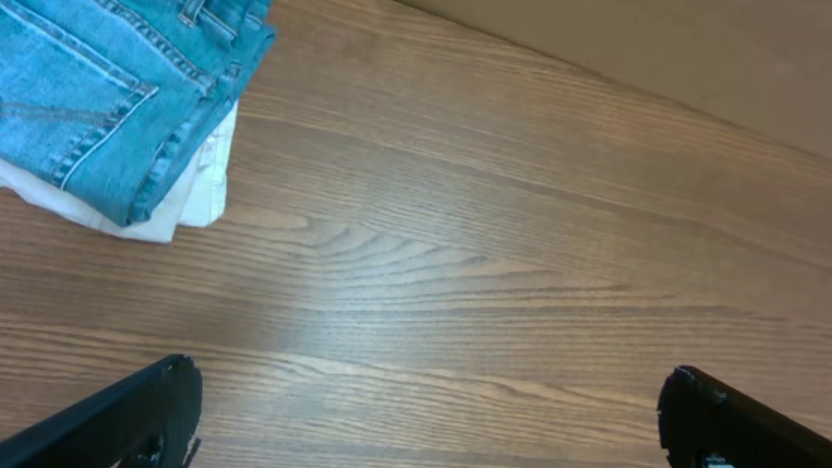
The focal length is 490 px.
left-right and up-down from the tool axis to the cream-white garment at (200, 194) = left by 19.6 centimeters, down by 9.4 centimeters
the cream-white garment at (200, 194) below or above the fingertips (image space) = above
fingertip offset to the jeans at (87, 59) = left by 24.4 centimeters, up by 1.9 centimeters, forward by 27.9 centimeters
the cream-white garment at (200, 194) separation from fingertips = 36.9 centimeters
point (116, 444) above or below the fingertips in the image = below
